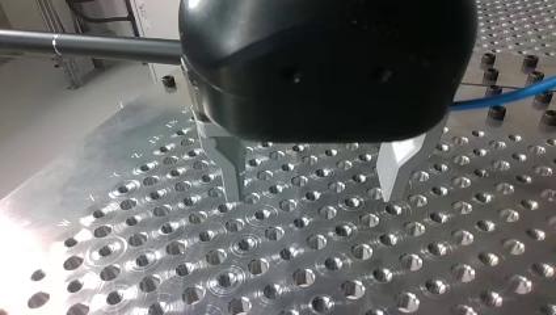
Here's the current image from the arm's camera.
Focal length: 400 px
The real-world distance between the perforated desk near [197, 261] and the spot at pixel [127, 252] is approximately 1.3 inches.
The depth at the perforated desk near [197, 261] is 6.8 inches.
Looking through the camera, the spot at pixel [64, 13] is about 76.9 inches away.
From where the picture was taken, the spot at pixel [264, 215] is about 7.6 inches away.
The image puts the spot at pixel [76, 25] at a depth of 79.5 inches.
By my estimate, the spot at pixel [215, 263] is 6.8 inches from the camera.
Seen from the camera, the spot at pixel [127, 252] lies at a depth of 7.1 inches.
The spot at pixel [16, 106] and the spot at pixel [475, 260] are 87.7 inches apart.
